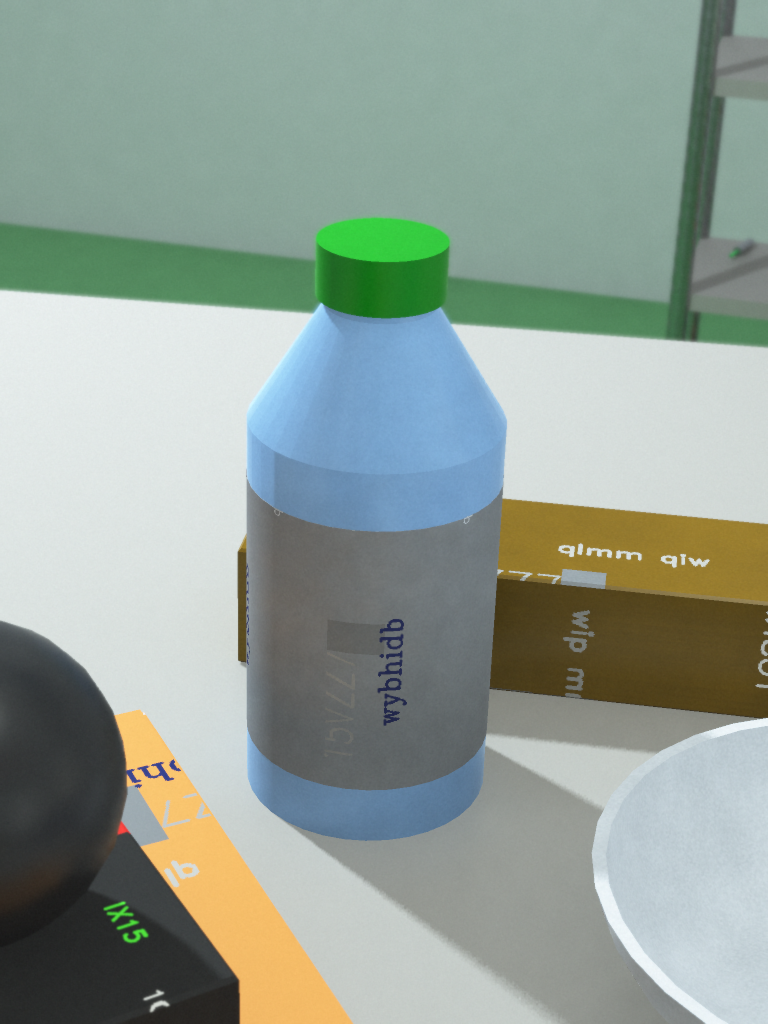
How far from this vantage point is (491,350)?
0.742 metres

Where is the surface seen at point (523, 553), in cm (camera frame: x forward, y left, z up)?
(51.7, -3.8, -1.1)

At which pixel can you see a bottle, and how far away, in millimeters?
(372, 548), 423 millimeters

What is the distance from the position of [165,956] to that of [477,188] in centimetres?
292.0

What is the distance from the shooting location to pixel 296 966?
373mm

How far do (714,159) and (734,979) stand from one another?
5.578 ft

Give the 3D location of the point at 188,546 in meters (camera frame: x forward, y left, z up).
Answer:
(0.591, 0.061, -0.011)

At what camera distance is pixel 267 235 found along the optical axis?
10.855ft

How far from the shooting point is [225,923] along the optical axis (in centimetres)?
38.4

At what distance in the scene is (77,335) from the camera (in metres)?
0.743

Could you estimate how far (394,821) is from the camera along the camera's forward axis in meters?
0.459

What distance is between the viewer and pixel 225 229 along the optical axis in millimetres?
3324

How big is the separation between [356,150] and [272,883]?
9.321ft

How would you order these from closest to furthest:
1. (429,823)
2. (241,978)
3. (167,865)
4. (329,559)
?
(241,978)
(167,865)
(329,559)
(429,823)

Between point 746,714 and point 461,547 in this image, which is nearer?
point 461,547

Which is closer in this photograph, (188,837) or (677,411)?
(188,837)

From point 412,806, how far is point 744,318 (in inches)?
108.49

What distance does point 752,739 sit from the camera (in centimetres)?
44.4
